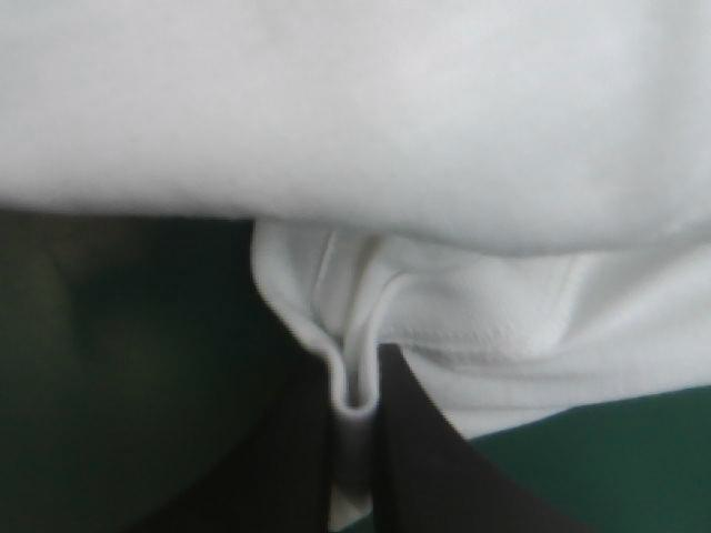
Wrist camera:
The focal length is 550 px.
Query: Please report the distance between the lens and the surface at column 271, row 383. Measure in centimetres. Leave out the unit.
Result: 11.4
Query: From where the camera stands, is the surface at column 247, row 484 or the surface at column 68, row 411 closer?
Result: surface at column 247, row 484
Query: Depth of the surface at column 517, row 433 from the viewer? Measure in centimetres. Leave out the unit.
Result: 12.4
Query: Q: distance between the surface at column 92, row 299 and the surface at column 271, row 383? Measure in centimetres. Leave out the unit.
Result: 3.9
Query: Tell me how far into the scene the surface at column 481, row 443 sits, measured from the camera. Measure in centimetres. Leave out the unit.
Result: 12.4
